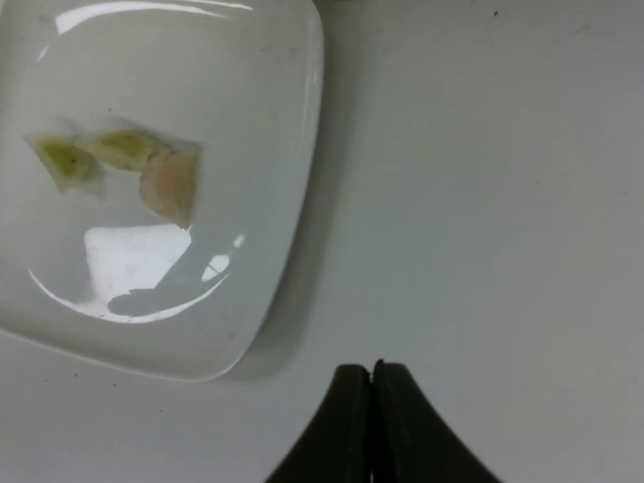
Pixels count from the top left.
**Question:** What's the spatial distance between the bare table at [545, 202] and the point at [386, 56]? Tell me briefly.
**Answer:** About 0.123 m.

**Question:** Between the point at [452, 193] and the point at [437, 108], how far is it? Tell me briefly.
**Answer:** Around 0.049 m, point to point.

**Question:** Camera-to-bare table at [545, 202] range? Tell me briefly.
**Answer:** Looks like 0.314 m.

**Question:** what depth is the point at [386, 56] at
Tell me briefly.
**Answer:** Roughly 0.351 m from the viewpoint.

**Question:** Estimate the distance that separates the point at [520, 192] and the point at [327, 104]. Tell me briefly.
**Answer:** Approximately 0.122 m.

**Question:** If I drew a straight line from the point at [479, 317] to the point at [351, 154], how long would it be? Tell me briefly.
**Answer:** 0.116 m

